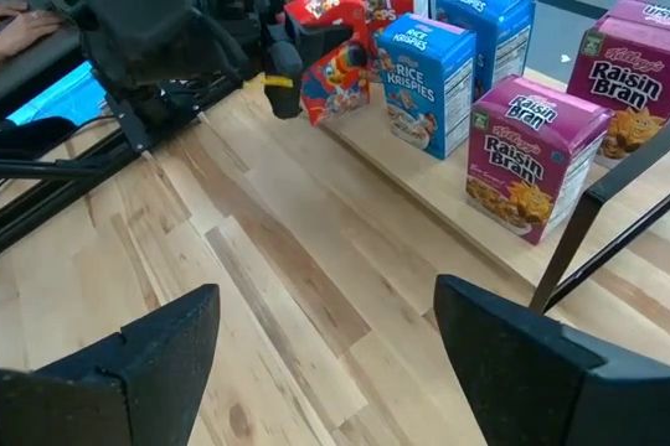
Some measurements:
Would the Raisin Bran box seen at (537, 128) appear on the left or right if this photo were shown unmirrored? right
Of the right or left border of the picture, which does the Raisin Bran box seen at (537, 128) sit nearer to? right
